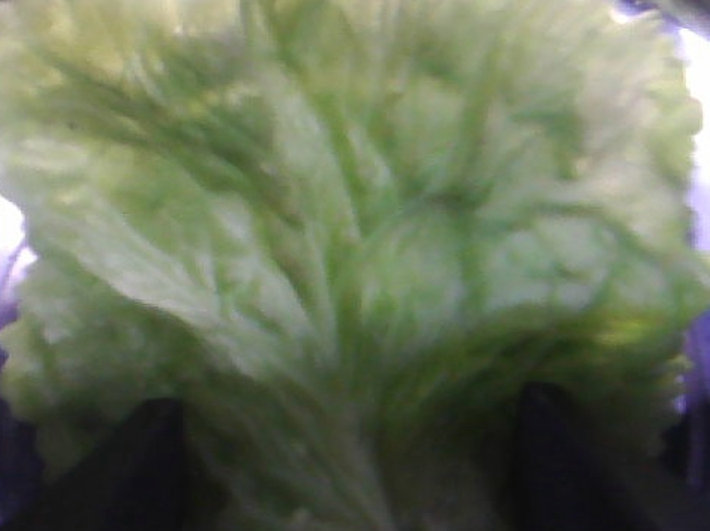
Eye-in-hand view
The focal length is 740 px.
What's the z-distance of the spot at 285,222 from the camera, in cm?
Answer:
10.8
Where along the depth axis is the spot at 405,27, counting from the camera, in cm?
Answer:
10.4
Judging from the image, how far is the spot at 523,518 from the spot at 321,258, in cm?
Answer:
5.1
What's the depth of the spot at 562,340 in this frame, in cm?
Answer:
11.1
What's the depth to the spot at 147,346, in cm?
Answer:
11.2
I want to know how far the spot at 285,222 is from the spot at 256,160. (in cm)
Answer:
1.0
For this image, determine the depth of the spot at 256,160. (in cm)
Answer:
10.8
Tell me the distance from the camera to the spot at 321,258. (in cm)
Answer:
10.7
